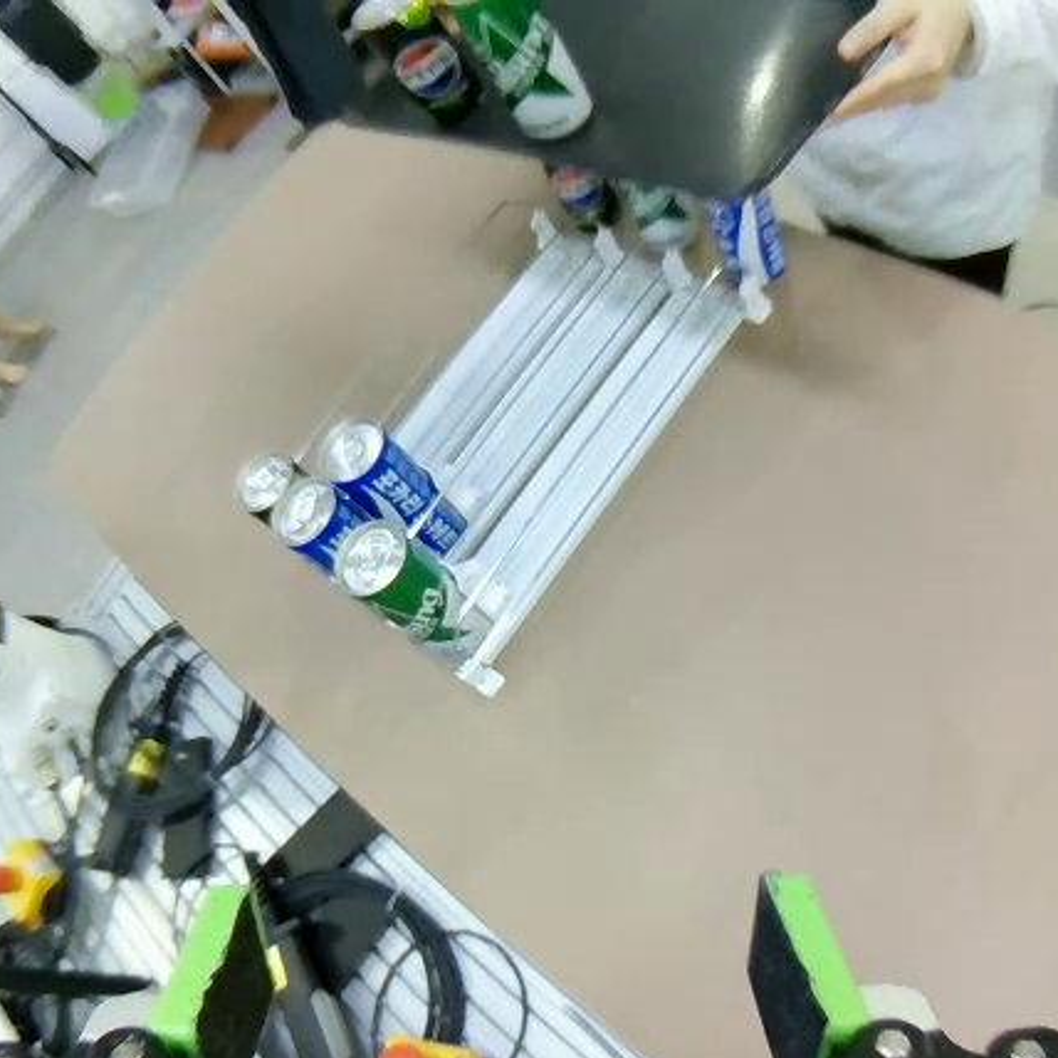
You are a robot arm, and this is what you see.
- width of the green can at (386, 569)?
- 4.9 cm
